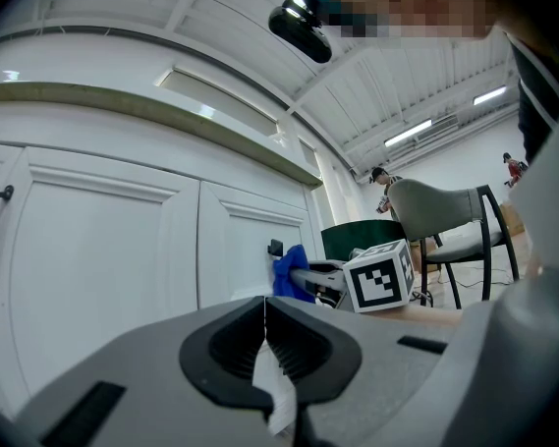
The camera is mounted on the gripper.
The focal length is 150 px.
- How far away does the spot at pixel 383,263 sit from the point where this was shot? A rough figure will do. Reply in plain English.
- The estimated depth of the spot at pixel 383,263 from the camera is 6 in.
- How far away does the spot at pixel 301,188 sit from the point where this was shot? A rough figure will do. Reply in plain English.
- The estimated depth of the spot at pixel 301,188 from the camera is 17 in.
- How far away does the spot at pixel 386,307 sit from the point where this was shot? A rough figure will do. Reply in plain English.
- The estimated depth of the spot at pixel 386,307 from the camera is 6 in.
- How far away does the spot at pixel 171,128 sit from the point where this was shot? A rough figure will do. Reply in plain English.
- The estimated depth of the spot at pixel 171,128 from the camera is 8 in.
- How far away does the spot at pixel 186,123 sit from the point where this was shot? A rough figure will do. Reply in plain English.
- The estimated depth of the spot at pixel 186,123 from the camera is 8 in.
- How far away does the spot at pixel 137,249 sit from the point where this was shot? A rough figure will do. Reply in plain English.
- The estimated depth of the spot at pixel 137,249 from the camera is 5 in.
